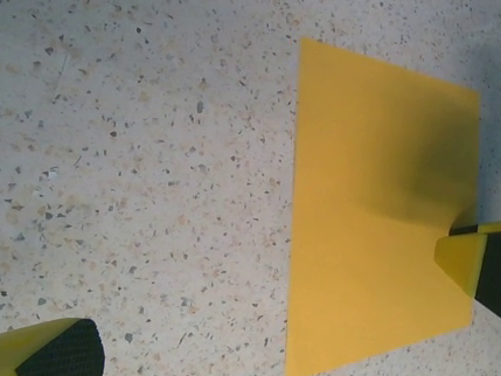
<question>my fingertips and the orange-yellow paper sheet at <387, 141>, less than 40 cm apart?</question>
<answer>Yes.</answer>
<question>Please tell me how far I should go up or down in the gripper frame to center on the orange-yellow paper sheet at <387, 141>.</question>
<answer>Down: 4.3 cm.</answer>
